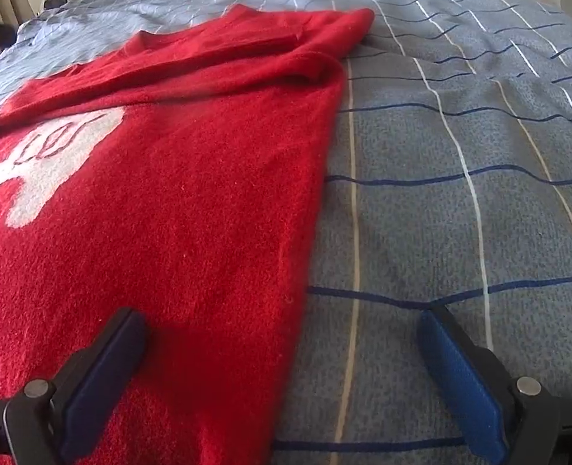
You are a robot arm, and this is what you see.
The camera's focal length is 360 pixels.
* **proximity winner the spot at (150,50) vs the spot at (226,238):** spot at (226,238)
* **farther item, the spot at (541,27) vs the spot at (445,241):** spot at (541,27)
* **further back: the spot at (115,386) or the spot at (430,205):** spot at (430,205)
